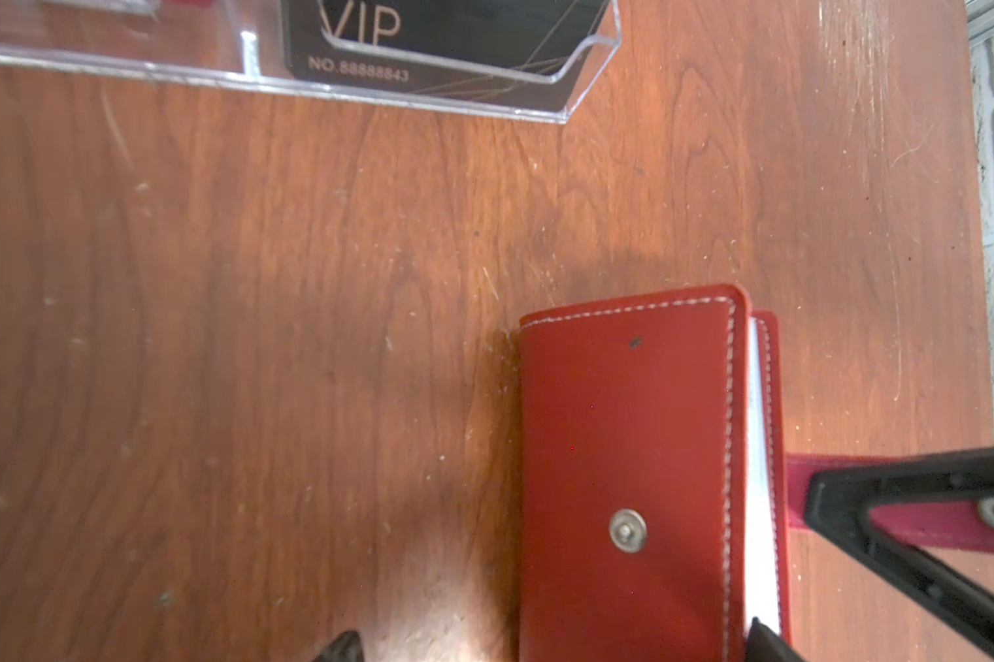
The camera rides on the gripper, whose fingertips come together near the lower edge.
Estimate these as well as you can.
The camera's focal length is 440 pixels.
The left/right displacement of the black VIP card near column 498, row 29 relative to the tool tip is 1.3 cm left.
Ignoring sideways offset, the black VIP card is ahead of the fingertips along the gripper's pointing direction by 8.7 cm.
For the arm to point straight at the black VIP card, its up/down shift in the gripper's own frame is 11.8 cm up.
